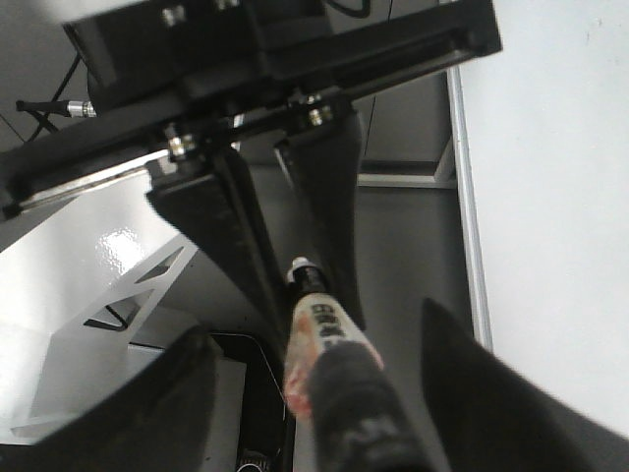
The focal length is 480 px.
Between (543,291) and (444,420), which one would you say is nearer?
(444,420)

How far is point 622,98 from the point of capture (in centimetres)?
37.9

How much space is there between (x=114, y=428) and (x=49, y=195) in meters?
0.08

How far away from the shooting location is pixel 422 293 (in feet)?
3.71

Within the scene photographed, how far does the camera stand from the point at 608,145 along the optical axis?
0.38m

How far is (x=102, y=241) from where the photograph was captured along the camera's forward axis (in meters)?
0.44

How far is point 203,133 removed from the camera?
12.9 cm

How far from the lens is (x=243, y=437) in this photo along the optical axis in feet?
2.89

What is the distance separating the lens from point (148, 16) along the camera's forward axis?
11.9cm

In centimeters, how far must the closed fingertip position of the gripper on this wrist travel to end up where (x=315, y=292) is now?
4.3

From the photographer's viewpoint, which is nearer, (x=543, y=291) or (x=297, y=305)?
(x=297, y=305)

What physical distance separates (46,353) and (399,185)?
36.16 inches

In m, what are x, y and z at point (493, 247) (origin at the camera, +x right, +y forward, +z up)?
(0.172, 0.458, -0.021)

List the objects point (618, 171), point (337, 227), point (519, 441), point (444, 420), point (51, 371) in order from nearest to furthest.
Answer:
point (519, 441)
point (444, 420)
point (337, 227)
point (618, 171)
point (51, 371)

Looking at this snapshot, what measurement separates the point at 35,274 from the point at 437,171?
0.90 meters

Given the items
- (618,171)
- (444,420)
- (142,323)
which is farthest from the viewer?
(142,323)

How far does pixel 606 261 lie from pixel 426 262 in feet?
2.65

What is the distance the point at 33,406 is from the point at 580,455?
0.47 meters

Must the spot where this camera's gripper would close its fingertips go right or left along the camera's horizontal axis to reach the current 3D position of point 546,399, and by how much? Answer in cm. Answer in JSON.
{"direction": "right", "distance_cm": 3.4}

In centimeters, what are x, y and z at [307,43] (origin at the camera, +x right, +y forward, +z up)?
(-0.1, 12.7, 4.7)

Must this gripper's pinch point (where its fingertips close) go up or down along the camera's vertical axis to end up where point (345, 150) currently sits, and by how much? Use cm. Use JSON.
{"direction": "up", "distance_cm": 5.3}

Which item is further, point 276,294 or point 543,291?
point 543,291

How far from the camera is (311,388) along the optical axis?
9.2 centimetres

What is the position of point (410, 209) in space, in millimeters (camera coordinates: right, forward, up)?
(250, 1221, 37)

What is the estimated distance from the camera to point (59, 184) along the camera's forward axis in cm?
13.1

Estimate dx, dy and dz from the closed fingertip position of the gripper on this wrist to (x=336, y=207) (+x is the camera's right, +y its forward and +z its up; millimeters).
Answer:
(5, 29, 37)

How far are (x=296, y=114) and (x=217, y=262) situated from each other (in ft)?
0.16
